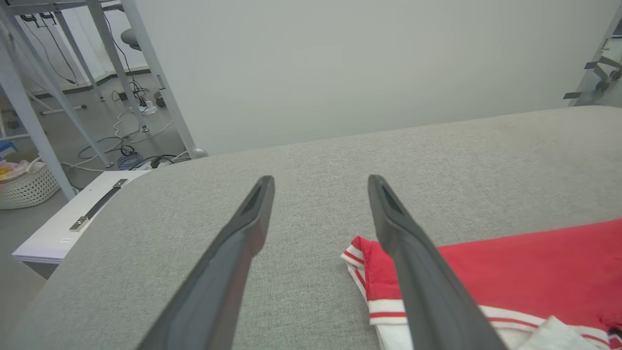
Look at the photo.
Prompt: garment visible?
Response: Yep.

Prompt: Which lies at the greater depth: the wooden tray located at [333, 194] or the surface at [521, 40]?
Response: I can't see the wooden tray here.

